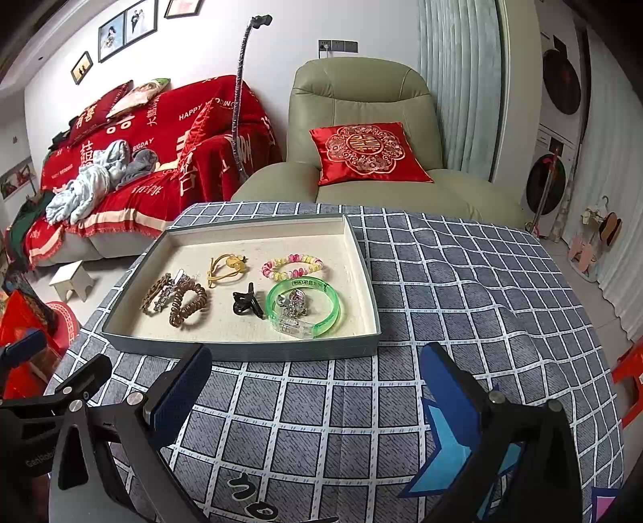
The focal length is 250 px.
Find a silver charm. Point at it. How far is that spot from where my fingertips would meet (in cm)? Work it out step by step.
Where the fingertips would meet: pixel (316, 343), depth: about 12.9 cm
Silver charm: pixel (293, 305), depth: about 25.6 cm
Forward = object depth - fingertip depth = 25.6 - 12.9 = 12.7 cm
Right of the fingertips: about -2.3 cm
Down from the fingertips: about -0.4 cm
Distance = sqrt(forward^2 + right^2 + down^2) = sqrt(12.7^2 + (-2.3)^2 + (-0.4)^2) = 12.9 cm
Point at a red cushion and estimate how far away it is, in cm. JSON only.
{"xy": [365, 151], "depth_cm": 82.1}
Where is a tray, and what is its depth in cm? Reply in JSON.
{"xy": [340, 262], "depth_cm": 31.7}
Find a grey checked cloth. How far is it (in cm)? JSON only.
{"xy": [324, 438], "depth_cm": 15.9}
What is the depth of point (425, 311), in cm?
25.1
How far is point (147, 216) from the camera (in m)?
0.881
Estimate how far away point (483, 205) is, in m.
0.636
